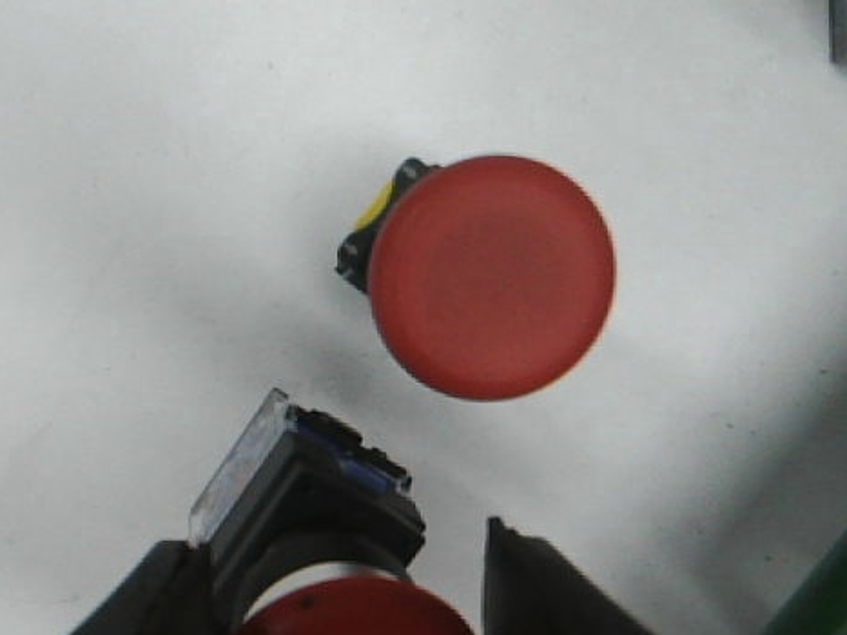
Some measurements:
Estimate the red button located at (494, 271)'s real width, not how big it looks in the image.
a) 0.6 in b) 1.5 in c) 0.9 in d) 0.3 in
b
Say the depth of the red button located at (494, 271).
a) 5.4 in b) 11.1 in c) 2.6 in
a
